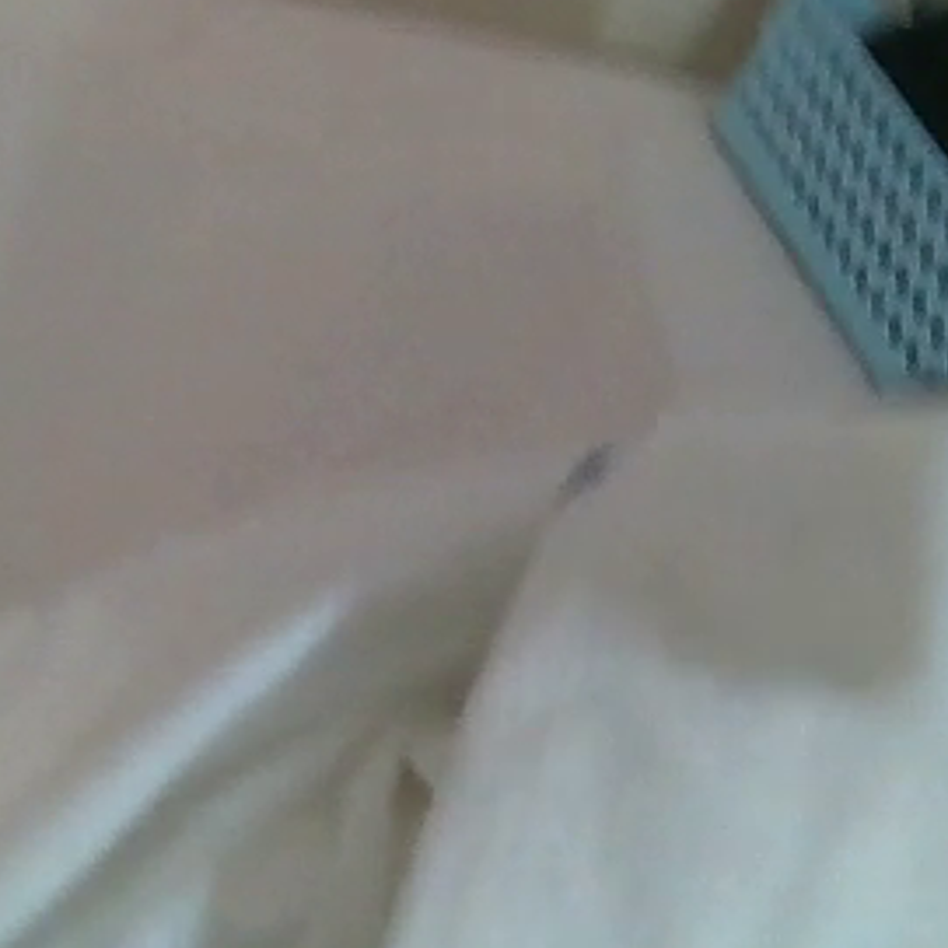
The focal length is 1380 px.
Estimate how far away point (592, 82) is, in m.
0.648
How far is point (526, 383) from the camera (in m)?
0.479
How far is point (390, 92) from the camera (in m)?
0.553
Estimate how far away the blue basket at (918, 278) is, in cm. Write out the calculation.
Physical size ≈ 8.1 cm
Edges: (788, 245), (942, 155)
Apparent size = √((942 − 788)² + (245 − 155)²) = 178 px
Distance = focal length × physical size ÷ apparent size = 1380 × 8.1 ÷ 178 = 62.8 cm
